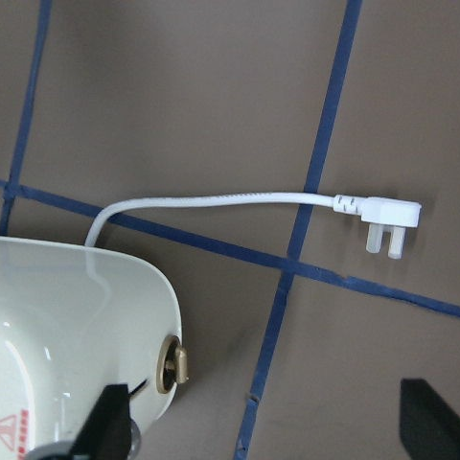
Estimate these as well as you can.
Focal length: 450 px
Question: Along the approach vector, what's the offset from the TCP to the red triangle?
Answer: 0.036 meters

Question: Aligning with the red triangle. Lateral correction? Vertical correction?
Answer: left by 0.113 meters and down by 0.036 meters

